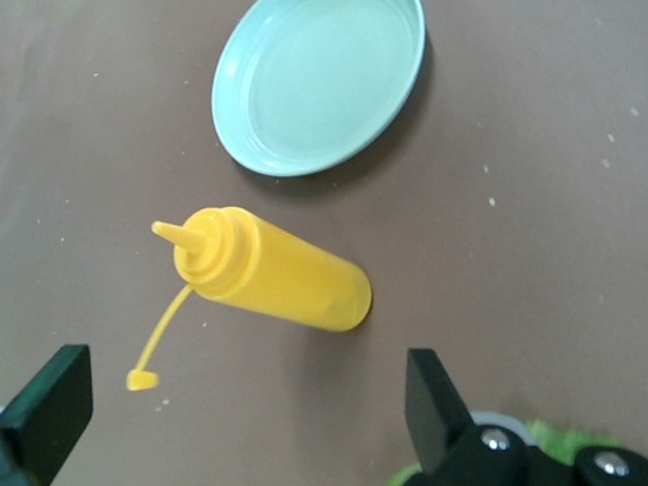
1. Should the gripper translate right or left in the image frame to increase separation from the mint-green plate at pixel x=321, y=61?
Left
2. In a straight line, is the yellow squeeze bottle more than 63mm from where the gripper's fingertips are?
Yep
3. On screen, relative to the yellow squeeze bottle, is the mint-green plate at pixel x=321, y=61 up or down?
Up
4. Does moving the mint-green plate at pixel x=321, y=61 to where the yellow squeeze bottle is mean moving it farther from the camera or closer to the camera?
Closer
